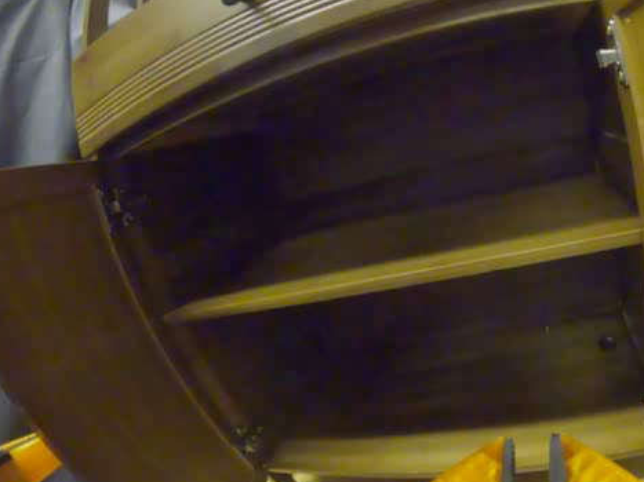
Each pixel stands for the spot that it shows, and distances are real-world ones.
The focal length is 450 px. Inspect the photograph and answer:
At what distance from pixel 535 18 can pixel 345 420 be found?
0.626 metres

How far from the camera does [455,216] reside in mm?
515

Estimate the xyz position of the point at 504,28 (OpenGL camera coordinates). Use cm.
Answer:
(13.7, 21.5, -32.3)

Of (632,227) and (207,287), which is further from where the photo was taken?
(207,287)

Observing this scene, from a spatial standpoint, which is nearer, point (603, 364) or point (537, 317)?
point (603, 364)

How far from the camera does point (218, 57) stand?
0.349m

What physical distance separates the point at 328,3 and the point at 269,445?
606 millimetres

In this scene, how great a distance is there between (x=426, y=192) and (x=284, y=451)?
479 millimetres

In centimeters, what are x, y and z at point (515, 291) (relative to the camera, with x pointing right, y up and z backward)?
(31.8, -9.6, -67.8)

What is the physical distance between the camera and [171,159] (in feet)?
1.871

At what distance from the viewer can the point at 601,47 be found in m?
0.267

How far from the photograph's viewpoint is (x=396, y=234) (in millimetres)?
520

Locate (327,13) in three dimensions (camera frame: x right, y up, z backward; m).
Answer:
(-0.015, 0.191, -0.299)

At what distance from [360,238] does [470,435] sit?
0.319 m

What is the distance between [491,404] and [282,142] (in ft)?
1.800

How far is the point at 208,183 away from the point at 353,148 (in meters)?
0.224

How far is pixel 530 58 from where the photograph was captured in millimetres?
507

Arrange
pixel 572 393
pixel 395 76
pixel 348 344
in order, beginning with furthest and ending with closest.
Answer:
pixel 348 344 → pixel 395 76 → pixel 572 393

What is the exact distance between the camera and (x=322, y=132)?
66.8 cm

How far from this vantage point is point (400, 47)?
13.70 inches

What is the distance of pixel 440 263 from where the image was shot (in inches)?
14.78

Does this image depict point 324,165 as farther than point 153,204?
Yes

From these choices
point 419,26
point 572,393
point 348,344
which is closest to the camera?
point 419,26
